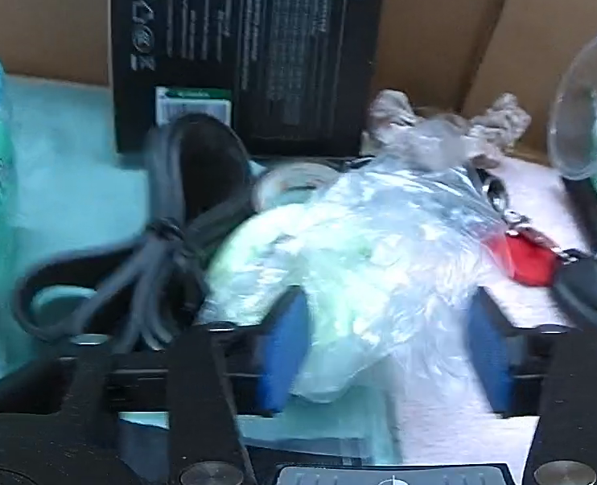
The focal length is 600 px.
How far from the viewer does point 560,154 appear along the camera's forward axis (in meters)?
0.259

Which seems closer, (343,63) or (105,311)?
(105,311)

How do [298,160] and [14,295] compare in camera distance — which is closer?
[14,295]

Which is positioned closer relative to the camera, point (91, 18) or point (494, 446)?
point (494, 446)

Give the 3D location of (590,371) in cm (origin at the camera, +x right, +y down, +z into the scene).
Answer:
(4.4, 2.1, 8.4)

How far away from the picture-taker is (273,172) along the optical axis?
0.239 metres

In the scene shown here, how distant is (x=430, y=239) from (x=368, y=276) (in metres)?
0.020

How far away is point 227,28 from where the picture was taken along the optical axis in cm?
21.7

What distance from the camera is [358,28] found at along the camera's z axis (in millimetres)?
221

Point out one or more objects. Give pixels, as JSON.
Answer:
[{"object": "crumpled clear plastic bag", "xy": [365, 249]}]

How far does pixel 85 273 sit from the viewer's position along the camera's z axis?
0.570ft

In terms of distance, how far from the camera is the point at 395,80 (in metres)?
0.293

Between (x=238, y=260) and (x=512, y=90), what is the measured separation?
18.8cm

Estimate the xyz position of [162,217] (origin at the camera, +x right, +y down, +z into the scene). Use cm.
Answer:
(-4.2, -0.7, 18.5)

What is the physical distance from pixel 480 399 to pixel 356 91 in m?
0.128

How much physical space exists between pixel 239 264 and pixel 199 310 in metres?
0.018

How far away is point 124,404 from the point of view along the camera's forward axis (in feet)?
0.314

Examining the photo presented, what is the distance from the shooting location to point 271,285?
16.5 cm
